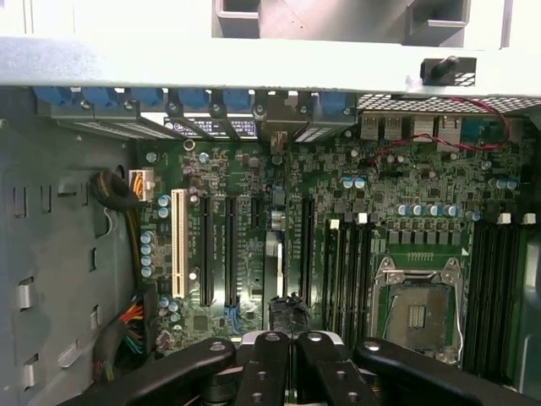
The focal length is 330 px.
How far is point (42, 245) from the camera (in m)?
0.16
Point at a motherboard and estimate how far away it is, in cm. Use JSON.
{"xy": [356, 224], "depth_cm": 26.4}
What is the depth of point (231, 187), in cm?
26.7
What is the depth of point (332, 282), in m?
0.27
